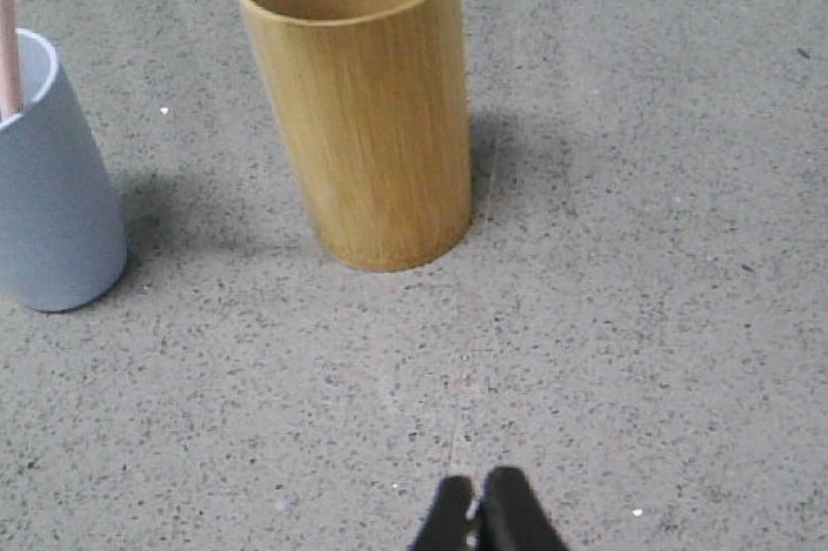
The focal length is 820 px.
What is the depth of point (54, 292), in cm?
35.9
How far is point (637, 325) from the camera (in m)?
0.356
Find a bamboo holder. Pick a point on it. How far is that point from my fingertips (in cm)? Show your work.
Where the fingertips would meet: at (500, 535), depth ≈ 11.7 cm
Bamboo holder: at (305, 5), depth ≈ 34.0 cm
Ahead = object depth - fingertip depth = 34.0 - 11.7 = 22.3 cm
Right of the fingertips ≈ -7.4 cm
Down from the fingertips ≈ -15.7 cm
Straight-line distance = sqrt(ahead^2 + right^2 + down^2) = sqrt(22.3^2 + (-7.4)^2 + (-15.7)^2) = 28.3 cm
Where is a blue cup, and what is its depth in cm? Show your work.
Position in the image: (39, 228)
Edge pixels: (39, 35), (39, 308)
Size in the image = 308 - 35 = 273 px
Actual size ≈ 11.6 cm
Distance from the camera = focal length * actual size / size in the image = 820 * 11.6 / 273 = 34.8 cm
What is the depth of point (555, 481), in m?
0.312
